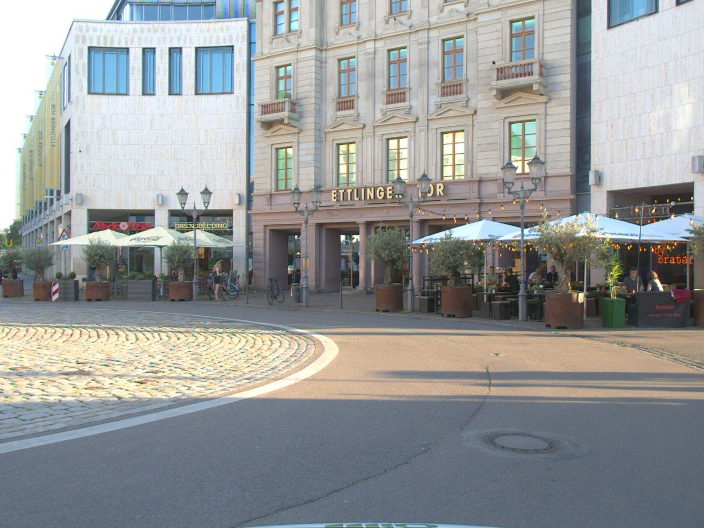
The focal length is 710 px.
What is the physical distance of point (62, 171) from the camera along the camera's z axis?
1713 inches

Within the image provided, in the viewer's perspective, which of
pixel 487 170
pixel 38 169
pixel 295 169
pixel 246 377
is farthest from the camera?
pixel 38 169

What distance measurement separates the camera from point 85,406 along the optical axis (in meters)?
7.14

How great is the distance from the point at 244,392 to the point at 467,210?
2395 centimetres

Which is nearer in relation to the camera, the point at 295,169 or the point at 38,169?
the point at 295,169

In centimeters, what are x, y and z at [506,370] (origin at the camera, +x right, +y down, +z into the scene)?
(222, 146, 1025)

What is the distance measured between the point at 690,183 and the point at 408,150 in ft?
40.5

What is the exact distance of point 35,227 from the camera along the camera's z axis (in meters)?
64.9

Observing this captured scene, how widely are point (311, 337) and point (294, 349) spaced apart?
240 centimetres

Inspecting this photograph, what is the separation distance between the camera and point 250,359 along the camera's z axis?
10.8 meters

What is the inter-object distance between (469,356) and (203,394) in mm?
5178

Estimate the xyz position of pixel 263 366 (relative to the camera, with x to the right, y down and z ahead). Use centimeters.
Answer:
(-126, 138, 1006)

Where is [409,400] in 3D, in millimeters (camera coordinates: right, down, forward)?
(637, 1431, 7846)

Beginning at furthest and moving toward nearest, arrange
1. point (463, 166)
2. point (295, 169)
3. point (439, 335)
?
point (295, 169), point (463, 166), point (439, 335)

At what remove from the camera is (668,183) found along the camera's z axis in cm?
2628

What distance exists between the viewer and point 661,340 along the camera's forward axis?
571 inches

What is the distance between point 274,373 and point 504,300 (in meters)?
12.8

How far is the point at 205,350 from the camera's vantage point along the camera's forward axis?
1177cm

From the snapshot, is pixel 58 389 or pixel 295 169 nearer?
pixel 58 389

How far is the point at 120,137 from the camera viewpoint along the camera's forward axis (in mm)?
38993

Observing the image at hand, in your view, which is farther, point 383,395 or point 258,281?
point 258,281

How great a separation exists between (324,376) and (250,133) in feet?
102

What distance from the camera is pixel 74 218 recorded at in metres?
38.7
